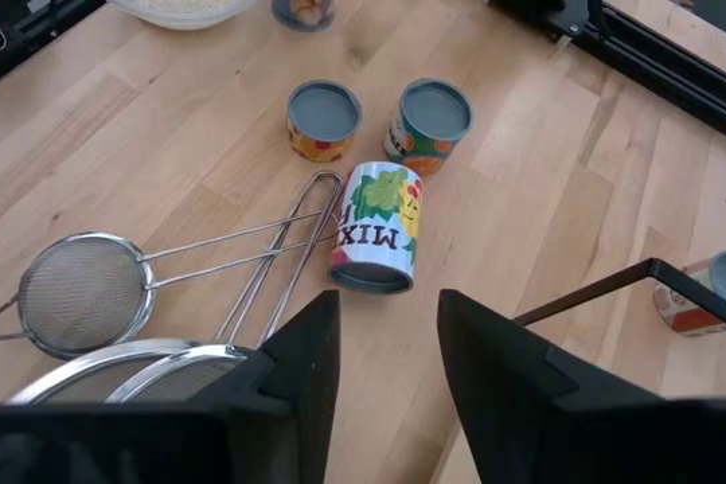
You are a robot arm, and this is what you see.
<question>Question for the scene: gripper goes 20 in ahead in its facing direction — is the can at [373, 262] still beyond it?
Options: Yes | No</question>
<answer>No</answer>
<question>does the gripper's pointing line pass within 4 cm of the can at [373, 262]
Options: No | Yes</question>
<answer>No</answer>
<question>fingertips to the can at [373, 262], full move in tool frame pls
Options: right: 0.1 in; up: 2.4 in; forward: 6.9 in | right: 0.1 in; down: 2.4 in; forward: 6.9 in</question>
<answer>right: 0.1 in; down: 2.4 in; forward: 6.9 in</answer>
